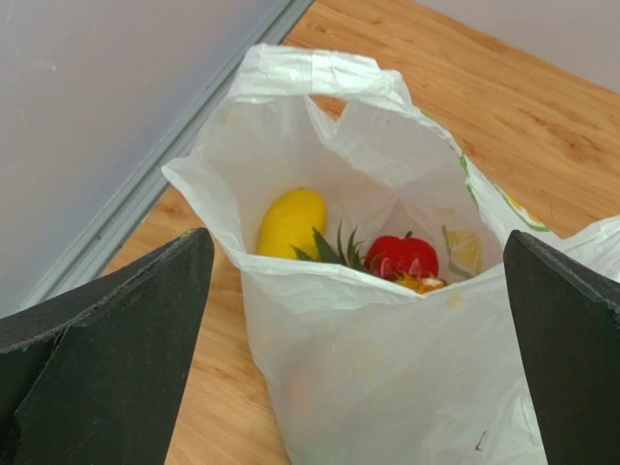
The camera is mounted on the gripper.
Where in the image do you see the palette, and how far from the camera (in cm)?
Not in view
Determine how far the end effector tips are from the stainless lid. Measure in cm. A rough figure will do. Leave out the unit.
No stainless lid visible
Find the green pineapple crown. Give the pixel, then the depth in cm.
(334, 247), 50 centimetres
How big is the sideways gap from the hand to the red fruit @ (404, 255), and which way (cm)? A rough figure will do. Leave out the unit. Count right as positive.
4
For alignment with the yellow mango @ (292, 223), would you move the gripper left or right?
left
